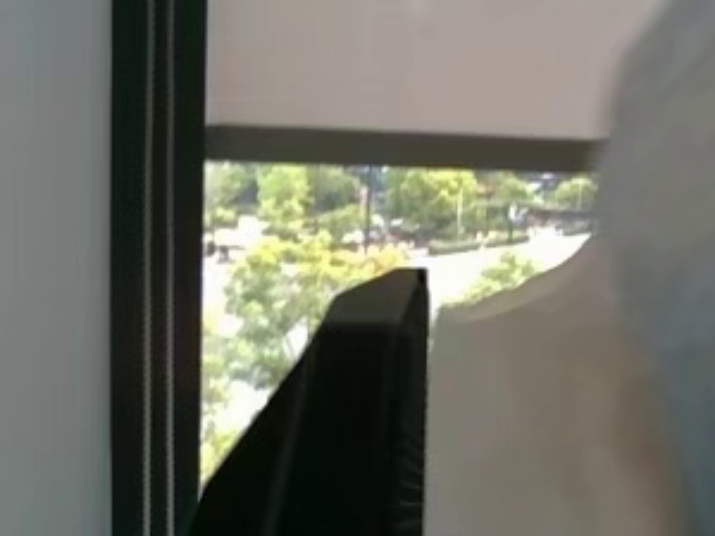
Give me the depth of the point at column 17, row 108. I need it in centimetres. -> 70.6 cm
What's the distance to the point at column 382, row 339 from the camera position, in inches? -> 2.9 in
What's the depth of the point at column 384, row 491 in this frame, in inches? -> 2.6 in
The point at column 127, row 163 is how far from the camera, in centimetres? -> 80.9 cm
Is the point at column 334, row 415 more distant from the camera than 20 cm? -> no
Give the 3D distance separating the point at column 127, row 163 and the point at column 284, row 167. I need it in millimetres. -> 139 mm
